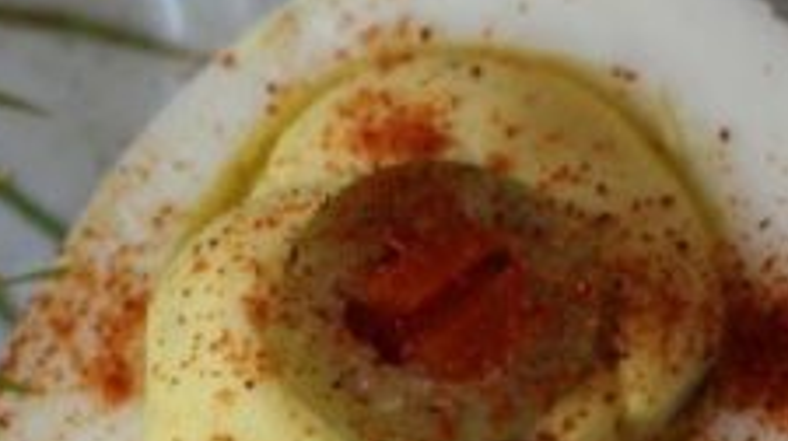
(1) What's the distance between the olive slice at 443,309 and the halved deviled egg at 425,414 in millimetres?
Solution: 6 mm.
